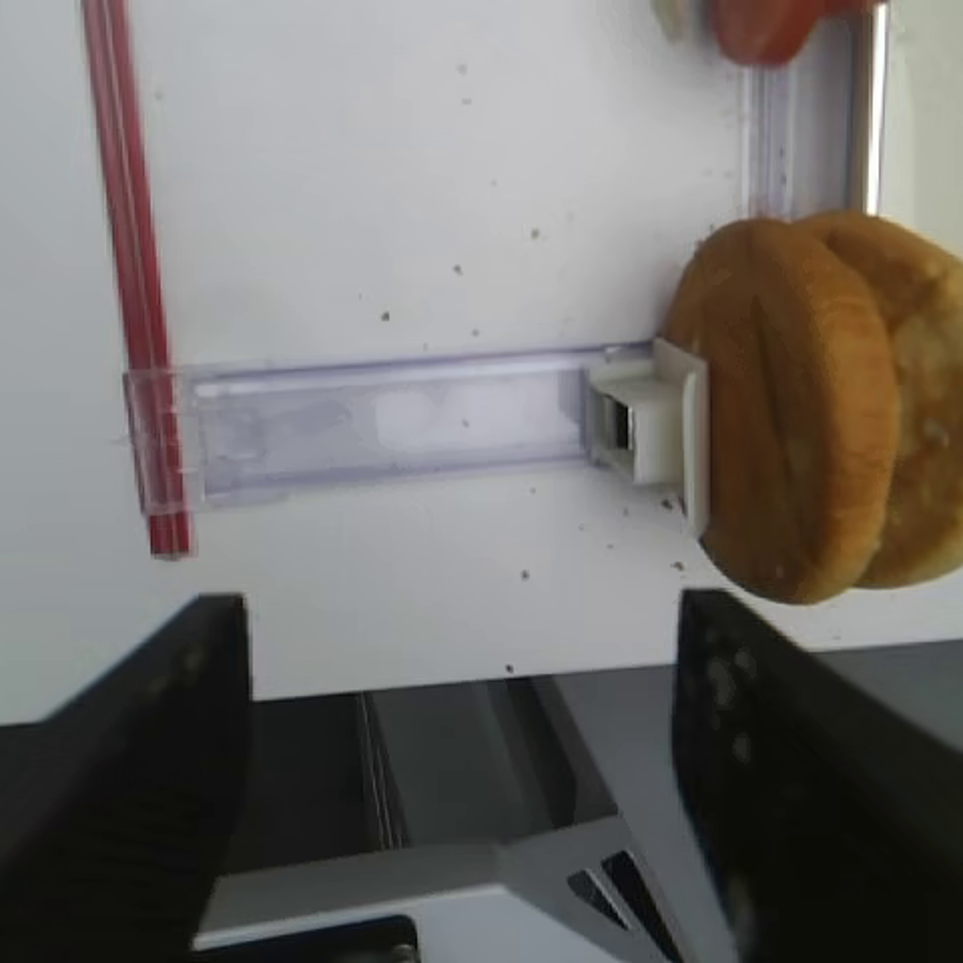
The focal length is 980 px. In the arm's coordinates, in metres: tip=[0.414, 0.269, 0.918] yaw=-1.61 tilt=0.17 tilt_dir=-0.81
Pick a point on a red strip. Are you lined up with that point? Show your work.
Red strip: pixel (115, 89)
Where the gripper would land: (388, 398)
Offset right in the picture ≈ -0.065 m
Offset up in the picture ≈ 0.079 m
Picture right, in the arm's axes = (cos(yaw), sin(yaw)) = (cos(-1.61), sin(-1.61)) = (-0.039, -0.999)
Picture up, in the arm's axes = (-sin(yaw), cos(yaw)) = (0.999, -0.039)
Move = offset right × picture right + offset up × picture up = -0.065 × (-0.039, -0.999) + 0.079 × (0.999, -0.039) = (0.081, 0.062) m
Target = tip + move = (0.414, 0.269) + (0.081, 0.062) = (0.495, 0.331) m
Length of the move = √(0.081² + 0.062²) = 0.102 m
Lined up (within 0.02 m)? 0.102 ≥ 0.02, so no
